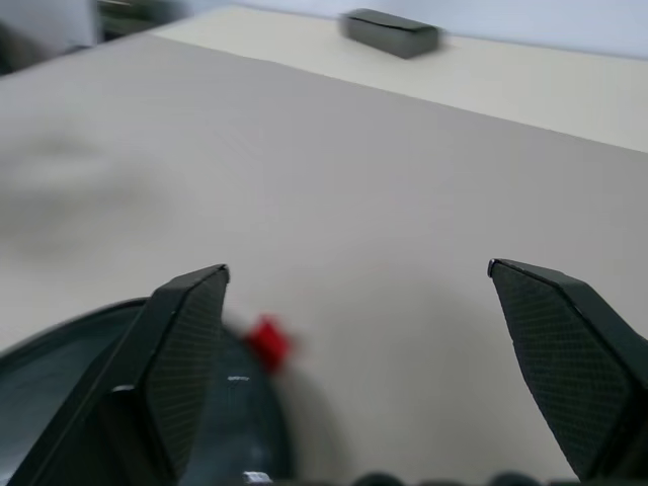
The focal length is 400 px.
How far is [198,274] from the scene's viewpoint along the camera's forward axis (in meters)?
0.092

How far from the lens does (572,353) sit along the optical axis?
0.233 feet

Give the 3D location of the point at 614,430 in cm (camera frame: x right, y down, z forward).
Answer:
(4.7, 3.0, 6.2)

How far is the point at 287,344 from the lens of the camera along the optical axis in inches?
8.67

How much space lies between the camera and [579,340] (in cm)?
6.9

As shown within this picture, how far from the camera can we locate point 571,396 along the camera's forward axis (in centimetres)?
7.1

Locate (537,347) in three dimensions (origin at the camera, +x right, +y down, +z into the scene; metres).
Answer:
(0.046, 0.022, 0.083)

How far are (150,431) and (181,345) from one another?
0.015 metres

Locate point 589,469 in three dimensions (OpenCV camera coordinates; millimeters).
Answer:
(46, 38, 67)

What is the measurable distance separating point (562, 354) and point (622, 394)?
1.4 cm

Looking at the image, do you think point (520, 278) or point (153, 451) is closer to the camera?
point (153, 451)

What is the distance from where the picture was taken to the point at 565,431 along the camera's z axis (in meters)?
0.073

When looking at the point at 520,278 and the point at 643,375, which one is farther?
the point at 520,278

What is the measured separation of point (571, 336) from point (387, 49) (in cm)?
60.2

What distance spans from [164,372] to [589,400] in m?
0.071

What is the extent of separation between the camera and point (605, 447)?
64mm

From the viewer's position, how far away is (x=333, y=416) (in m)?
0.187

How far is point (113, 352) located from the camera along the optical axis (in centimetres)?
6.4
